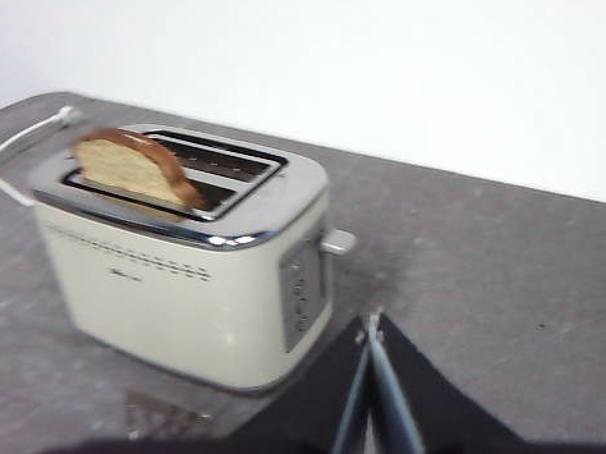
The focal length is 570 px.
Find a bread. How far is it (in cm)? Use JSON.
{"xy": [118, 159], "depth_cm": 45.8}
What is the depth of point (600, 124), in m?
0.754
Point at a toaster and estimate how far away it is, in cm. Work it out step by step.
Position in the image: (214, 293)
Edge pixels: (36, 201), (331, 292)
Size in the image = √((331 − 36)² + (292 − 201)²) = 309 px
Real size ≈ 26.5 cm
Depth = focal length × real size / size in the image = 570 × 26.5 / 309 = 48.9 cm
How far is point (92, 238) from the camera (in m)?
0.469
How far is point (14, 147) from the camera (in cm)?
93.8
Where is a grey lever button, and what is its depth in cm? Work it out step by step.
Position in the image: (339, 242)
Edge pixels: (322, 238), (353, 245)
Size in the image = √((353 − 322)² + (245 − 238)²) = 32 px
Real size ≈ 2.8 cm
Depth = focal length × real size / size in the image = 570 × 2.8 / 32 = 49.9 cm
